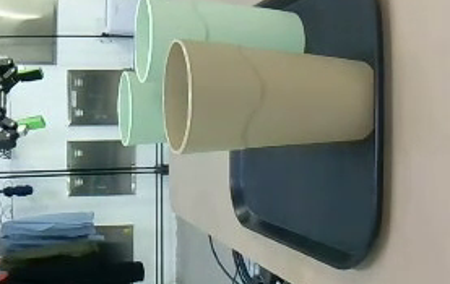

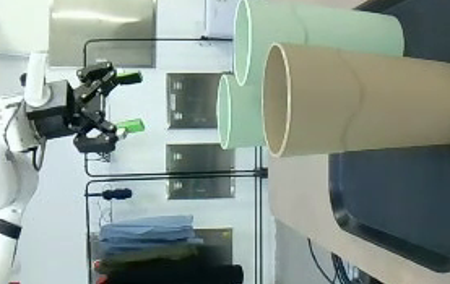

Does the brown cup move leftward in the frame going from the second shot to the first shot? yes
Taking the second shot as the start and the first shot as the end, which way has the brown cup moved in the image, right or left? left
